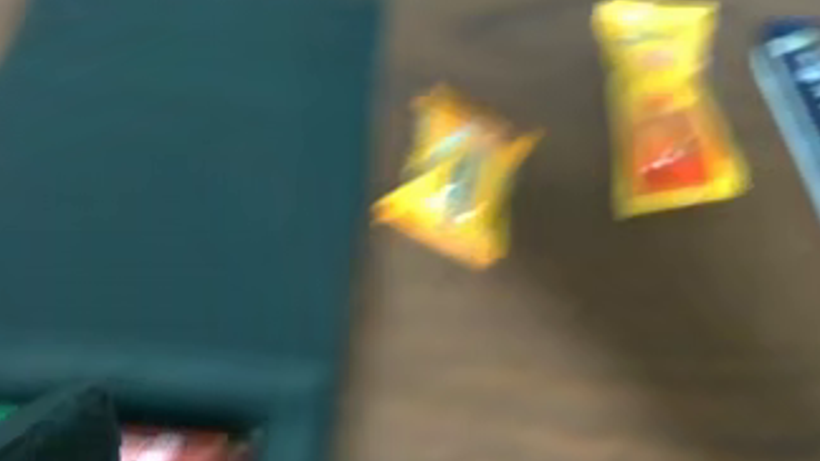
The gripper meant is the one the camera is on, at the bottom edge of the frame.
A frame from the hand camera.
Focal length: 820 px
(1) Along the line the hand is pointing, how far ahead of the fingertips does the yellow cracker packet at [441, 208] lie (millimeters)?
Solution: 291
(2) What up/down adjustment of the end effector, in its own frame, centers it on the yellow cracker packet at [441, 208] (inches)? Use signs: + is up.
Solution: -5.2
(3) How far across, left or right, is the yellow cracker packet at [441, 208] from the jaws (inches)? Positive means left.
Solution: +1.3
